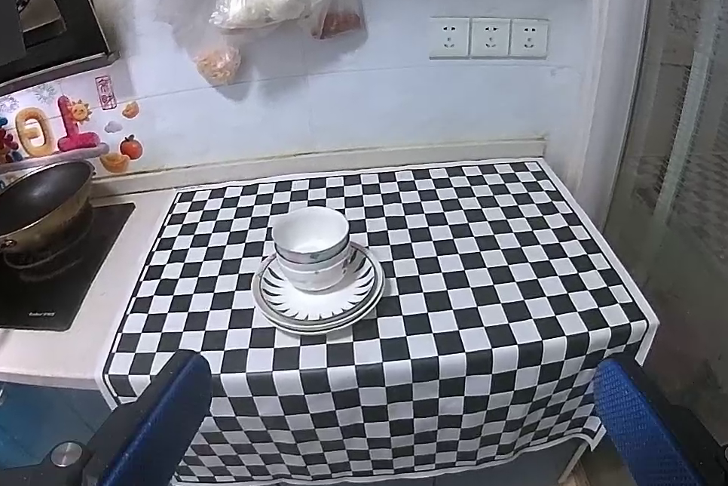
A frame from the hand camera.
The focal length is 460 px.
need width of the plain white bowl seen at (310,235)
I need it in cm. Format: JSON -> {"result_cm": 11.0}
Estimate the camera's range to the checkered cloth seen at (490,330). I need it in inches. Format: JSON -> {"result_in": 24.8}
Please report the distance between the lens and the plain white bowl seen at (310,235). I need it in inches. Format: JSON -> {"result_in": 24.8}
